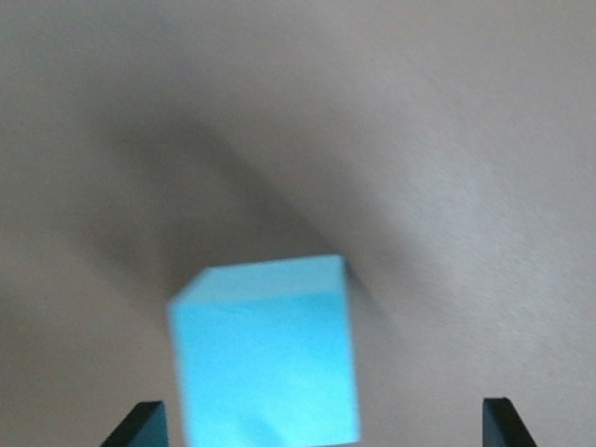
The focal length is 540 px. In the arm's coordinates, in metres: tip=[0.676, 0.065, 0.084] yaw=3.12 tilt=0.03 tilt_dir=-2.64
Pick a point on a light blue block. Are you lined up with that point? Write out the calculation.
Light blue block: at (262, 336)
Spot straight below the gripper: (328, 371)
Offset right in the image ~ -0.023 m
Offset up in the image ~ 0.013 m
Image right, in the arm's axes = (cos(yaw), sin(yaw)) = (cos(3.12), sin(3.12)) = (-1.000, 0.022)
Image up, in the arm's axes = (-sin(yaw), cos(yaw)) = (-0.022, -1.000)
Move = offset right * image right + offset up * image up = -0.023 * (-1.000, 0.022) + 0.013 * (-0.022, -1.000) = (0.023, -0.014) m
New position = tip + move = (0.676, 0.065) + (0.023, -0.014) = (0.699, 0.051) m
Length of the move = sqrt(0.023**2 + (-0.014)**2) = 0.027 m
Lined up (within 0.02 m)? 0.027 >= 0.02, so no
